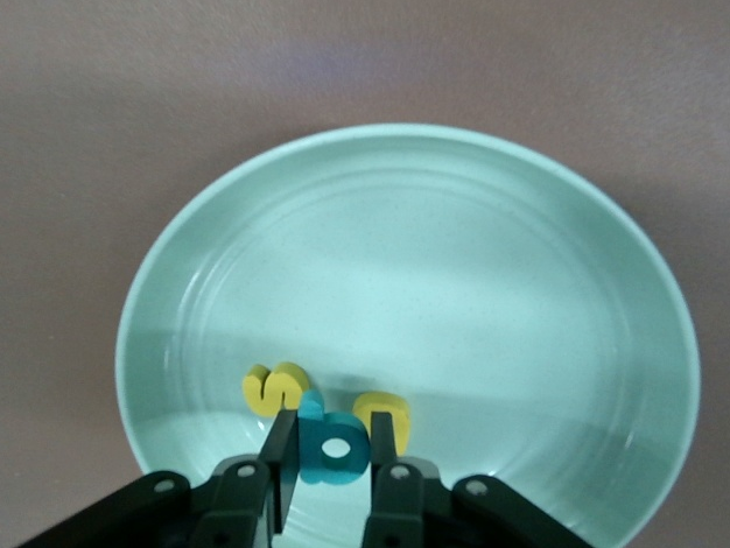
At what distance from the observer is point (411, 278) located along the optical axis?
0.161m

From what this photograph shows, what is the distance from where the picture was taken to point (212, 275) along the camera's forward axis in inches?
6.35

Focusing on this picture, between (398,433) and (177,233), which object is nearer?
(177,233)

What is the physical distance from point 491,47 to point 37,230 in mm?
177

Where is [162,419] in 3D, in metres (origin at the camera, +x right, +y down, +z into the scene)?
(-0.078, 0.056, 0.174)

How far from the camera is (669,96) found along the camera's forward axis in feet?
0.457

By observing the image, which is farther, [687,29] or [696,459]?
[696,459]

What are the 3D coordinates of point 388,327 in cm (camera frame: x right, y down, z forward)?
(0.9, 2.0, 16.8)

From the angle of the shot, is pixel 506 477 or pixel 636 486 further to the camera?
pixel 506 477

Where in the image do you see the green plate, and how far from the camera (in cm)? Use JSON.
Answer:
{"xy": [457, 261], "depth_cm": 15.7}

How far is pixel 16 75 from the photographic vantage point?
0.505ft

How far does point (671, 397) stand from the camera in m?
0.149

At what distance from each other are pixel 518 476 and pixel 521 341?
61mm

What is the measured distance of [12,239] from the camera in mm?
175

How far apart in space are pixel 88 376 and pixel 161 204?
0.286 feet

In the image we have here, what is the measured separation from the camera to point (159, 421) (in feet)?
0.567

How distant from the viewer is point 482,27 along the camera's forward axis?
138 millimetres

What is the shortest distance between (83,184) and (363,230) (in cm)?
10.5
